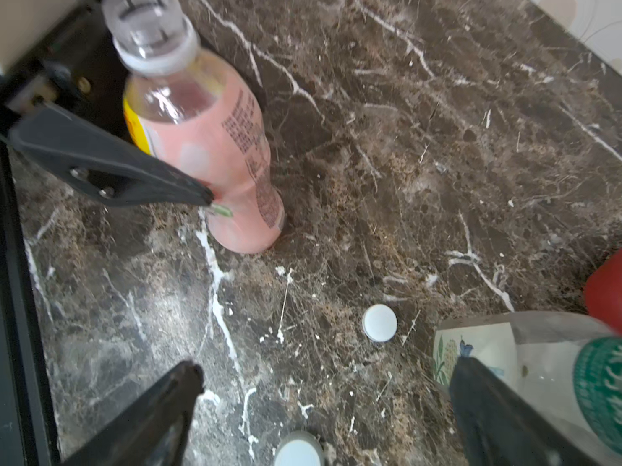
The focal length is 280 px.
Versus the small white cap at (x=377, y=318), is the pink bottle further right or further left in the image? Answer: left
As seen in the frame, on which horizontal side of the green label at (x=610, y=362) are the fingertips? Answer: left
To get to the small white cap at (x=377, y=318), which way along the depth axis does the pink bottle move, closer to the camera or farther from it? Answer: farther
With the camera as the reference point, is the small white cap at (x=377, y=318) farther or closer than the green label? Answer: farther
